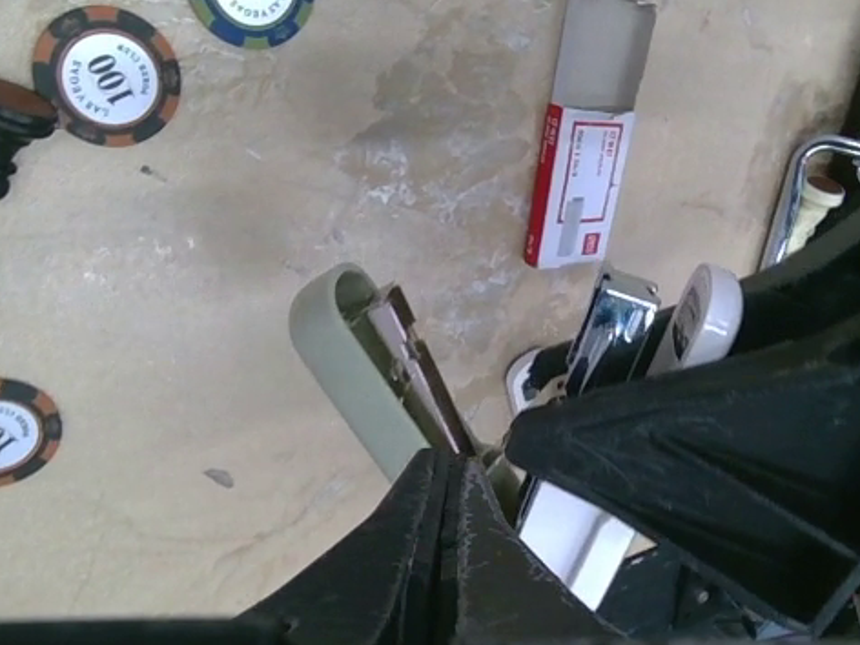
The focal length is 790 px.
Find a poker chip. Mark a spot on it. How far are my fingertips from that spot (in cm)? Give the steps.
Where the fingertips would meet: at (449, 467), depth ≈ 14.8 cm
Poker chip: at (106, 62), depth ≈ 22.5 cm
Forward = object depth − fingertip depth = 22.5 − 14.8 = 7.7 cm
Right of the fingertips ≈ -10.3 cm
Down from the fingertips ≈ -10.4 cm
Total distance = √(forward² + right² + down²) = √(7.7² + (-10.3)² + (-10.4)²) = 16.5 cm
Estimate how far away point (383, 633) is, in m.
0.068
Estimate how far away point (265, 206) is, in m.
0.272
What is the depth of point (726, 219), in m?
0.410
